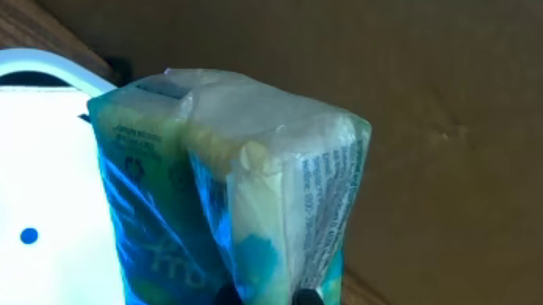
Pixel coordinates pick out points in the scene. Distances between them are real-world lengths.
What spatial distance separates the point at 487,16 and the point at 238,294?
147 millimetres

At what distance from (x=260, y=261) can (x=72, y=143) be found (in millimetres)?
88

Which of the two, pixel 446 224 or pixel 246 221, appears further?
pixel 446 224

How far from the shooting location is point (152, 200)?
0.101 m

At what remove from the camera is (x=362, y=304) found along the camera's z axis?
0.313 metres

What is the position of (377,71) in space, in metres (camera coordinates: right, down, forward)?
(0.046, -0.035, 0.217)

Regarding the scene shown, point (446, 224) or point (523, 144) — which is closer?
point (523, 144)

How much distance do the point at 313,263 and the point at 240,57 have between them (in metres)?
0.164

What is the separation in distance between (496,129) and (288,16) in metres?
0.101

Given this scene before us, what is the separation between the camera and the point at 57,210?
5.68 inches

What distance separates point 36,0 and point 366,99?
0.557 ft

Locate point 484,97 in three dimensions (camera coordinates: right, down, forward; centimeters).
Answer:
(8.8, -2.3, 20.6)

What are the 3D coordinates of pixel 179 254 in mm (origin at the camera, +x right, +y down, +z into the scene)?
(-18, 20, 103)

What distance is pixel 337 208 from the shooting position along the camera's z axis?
0.310ft

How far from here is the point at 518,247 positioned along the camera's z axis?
0.841 ft

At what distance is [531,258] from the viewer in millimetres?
258

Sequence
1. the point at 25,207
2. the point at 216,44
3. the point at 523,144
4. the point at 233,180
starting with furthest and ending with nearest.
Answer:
the point at 216,44 → the point at 523,144 → the point at 25,207 → the point at 233,180

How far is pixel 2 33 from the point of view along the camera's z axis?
23.3 centimetres

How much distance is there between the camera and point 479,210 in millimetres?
249

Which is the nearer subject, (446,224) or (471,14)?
(471,14)

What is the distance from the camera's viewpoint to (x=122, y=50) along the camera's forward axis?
263mm

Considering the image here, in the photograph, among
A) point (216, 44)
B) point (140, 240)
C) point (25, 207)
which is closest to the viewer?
point (140, 240)

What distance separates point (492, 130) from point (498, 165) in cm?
2.0
